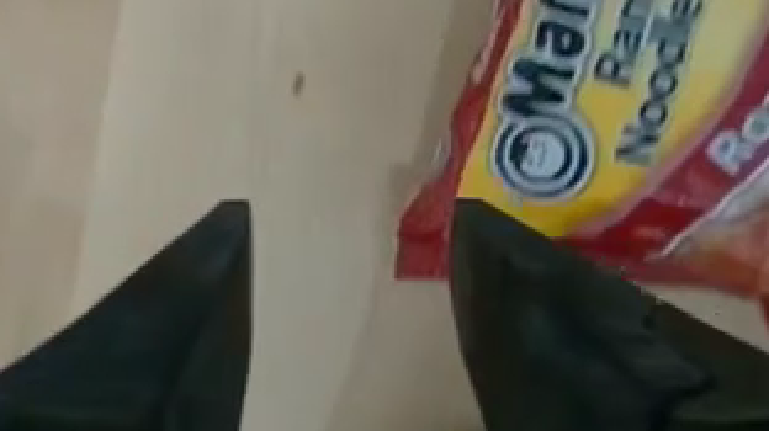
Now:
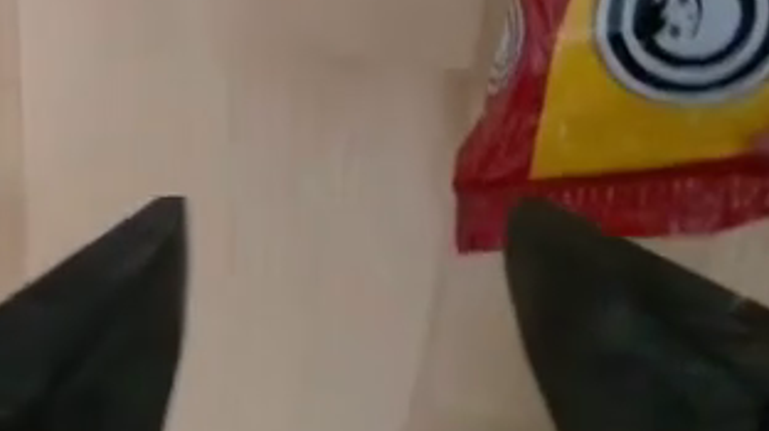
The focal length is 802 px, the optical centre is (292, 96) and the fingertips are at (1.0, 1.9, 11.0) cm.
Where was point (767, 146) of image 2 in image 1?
[577, 232]
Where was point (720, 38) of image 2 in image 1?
[553, 169]
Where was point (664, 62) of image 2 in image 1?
[523, 178]
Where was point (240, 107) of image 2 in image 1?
[254, 171]
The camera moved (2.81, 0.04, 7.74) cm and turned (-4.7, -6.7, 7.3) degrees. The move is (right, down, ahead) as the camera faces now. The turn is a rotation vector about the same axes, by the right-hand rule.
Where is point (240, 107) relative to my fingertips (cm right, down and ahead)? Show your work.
In image 1: (254, 171)
Lens distortion: small
Without the rotation = (254, 171) rotated by (4.7, 6.7, -7.3) degrees = (353, 103)
Shift in x = 353 - 240 = 113 px
Pixels from centre = 353 - 292 = 61 px
Depth = (focal length × move right - pixels from centre × move ahead) / shift = (802 × 2.81 - 61 × 7.74) / 113 = (2253.62 - 472.14) / 113 = 1781.48 / 113 = 15.8 cm
Right of the camera = (x - centre x) × depth / focal length = (240 - 292) × 15.8 / 802 = -1.0 cm
Down from the camera = (y - centre y) × depth / focal length = (107 - 96) × 15.8 / 802 = 0.2 cm
Offset = (right, down, depth) - fingertips = (-1.0, 0.2, 15.8) - (1.0, 1.9, 11.0) = (-2.0, -1.7, 4.8) cm
Would the fingertips close on that exact spot? no
